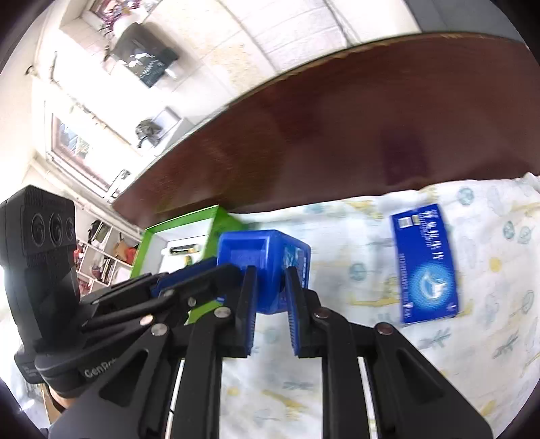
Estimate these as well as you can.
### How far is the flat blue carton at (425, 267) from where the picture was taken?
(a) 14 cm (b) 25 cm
a

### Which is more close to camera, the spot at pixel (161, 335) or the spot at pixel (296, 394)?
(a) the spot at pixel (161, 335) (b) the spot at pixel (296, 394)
a

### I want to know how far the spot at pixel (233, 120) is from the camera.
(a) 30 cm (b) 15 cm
b

